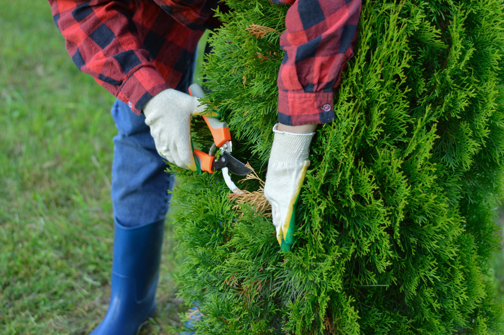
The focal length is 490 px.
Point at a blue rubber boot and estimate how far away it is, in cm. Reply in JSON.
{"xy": [133, 278], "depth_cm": 130.9}
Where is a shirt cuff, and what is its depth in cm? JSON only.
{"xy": [305, 108], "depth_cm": 80.3}
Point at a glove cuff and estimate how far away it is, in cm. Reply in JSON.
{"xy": [290, 146], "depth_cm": 82.6}
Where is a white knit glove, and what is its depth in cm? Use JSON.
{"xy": [286, 181], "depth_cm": 84.9}
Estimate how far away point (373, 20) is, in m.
0.781
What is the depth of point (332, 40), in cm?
76.5
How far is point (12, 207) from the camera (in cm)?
168.5
